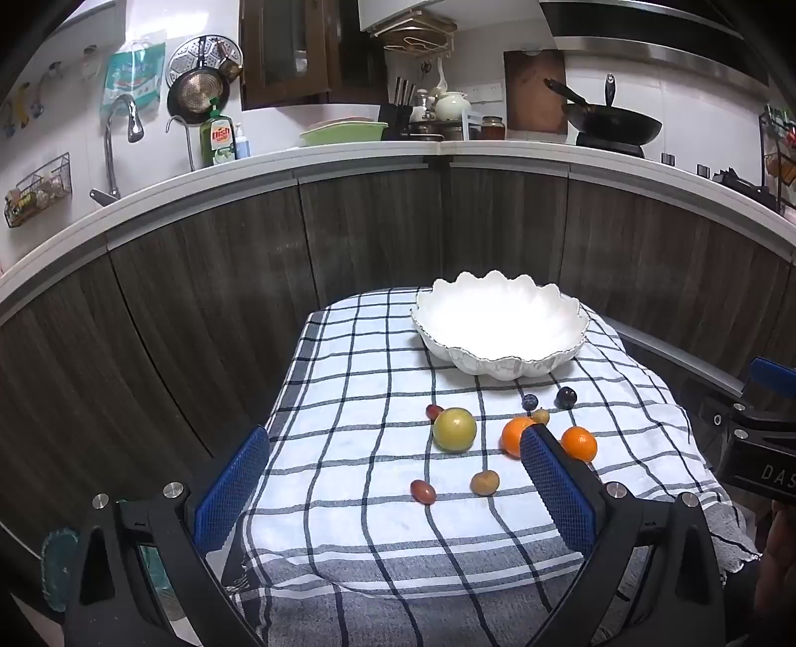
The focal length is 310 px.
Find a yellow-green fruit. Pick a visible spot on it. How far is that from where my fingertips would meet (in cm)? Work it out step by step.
Where the fingertips would meet: pixel (393, 418), depth ~ 13.1 cm
Yellow-green fruit: pixel (454, 425), depth ~ 30.7 cm
Ahead = object depth - fingertip depth = 30.7 - 13.1 = 17.6 cm
Right of the fingertips ~ 6.3 cm
Down from the fingertips ~ 5.6 cm
Distance = sqrt(ahead**2 + right**2 + down**2) = sqrt(17.6**2 + 6.3**2 + 5.6**2) = 19.5 cm
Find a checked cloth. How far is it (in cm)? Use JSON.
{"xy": [344, 560], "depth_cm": 21.7}
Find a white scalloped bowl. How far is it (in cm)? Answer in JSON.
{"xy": [498, 326], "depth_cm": 52.0}
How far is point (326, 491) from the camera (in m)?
0.285
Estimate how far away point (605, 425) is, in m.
0.310
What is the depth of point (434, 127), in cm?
111.0
